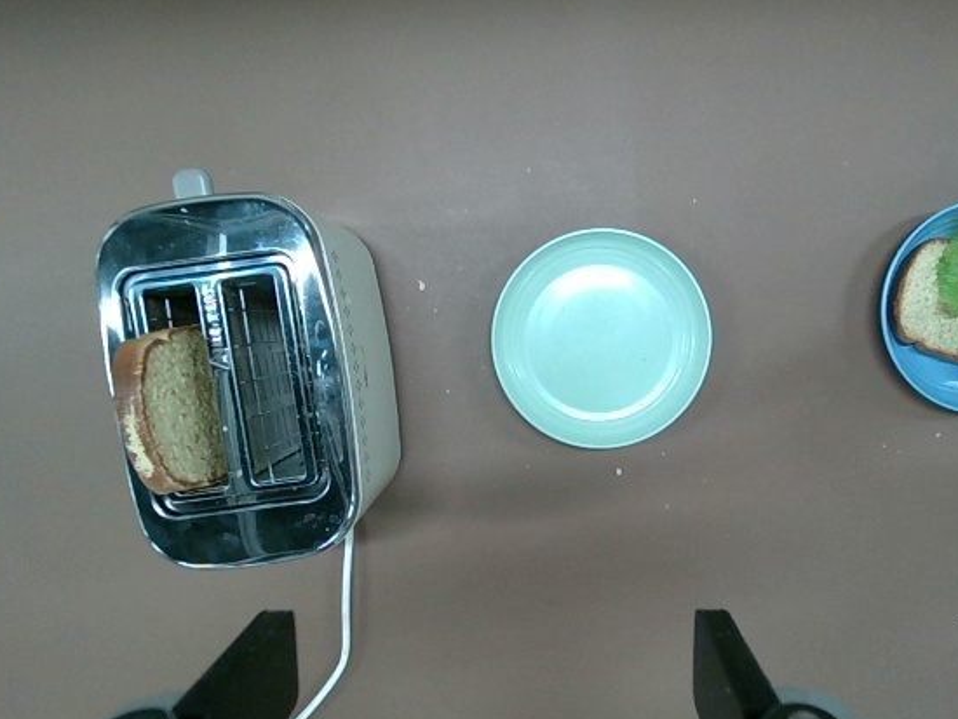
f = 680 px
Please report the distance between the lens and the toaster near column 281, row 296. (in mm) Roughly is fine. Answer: 437 mm.
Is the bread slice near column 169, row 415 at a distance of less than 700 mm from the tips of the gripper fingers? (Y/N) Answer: Y.
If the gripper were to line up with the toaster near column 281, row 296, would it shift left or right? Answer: Left.
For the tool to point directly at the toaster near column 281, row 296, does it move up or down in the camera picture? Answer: Up.
